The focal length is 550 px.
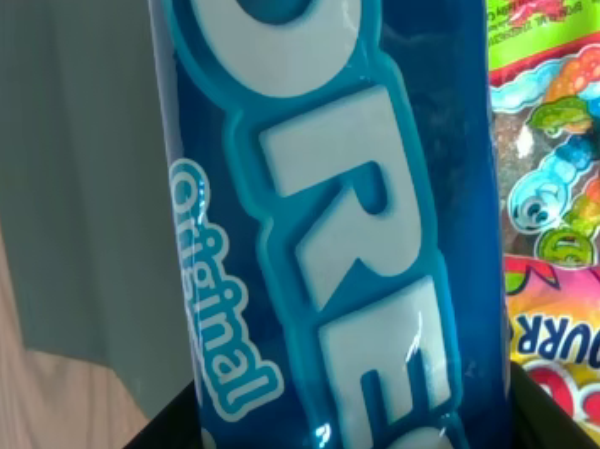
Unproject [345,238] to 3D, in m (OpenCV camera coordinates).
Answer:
(0.005, 0.002, 0.063)

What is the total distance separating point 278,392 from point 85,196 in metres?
0.253

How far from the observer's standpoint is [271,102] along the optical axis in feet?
0.202

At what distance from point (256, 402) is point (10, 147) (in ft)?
0.983

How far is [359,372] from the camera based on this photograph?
6.4cm

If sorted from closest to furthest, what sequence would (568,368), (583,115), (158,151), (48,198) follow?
1. (583,115)
2. (568,368)
3. (158,151)
4. (48,198)

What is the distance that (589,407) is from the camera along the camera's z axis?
0.510ft

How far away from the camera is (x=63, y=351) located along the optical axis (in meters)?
0.335

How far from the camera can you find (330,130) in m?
0.062

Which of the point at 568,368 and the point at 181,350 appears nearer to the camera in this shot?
the point at 568,368

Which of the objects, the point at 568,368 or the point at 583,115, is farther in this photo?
the point at 568,368

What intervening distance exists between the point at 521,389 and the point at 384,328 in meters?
0.030

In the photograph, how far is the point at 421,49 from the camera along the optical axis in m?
0.063

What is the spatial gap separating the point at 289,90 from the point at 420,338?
3.3cm

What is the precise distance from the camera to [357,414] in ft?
0.209

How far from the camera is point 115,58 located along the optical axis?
0.258 m

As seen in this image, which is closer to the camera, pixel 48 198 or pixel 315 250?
pixel 315 250

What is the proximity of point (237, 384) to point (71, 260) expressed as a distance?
0.271 m

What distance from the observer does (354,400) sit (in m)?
0.064

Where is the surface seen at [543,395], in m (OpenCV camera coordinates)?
(0.035, 0.025, 0.076)

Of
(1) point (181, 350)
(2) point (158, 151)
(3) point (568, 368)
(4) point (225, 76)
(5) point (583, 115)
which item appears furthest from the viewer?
(1) point (181, 350)

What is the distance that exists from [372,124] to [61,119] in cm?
26.1

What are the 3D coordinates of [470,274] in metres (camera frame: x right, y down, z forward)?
(0.021, 0.006, 0.066)
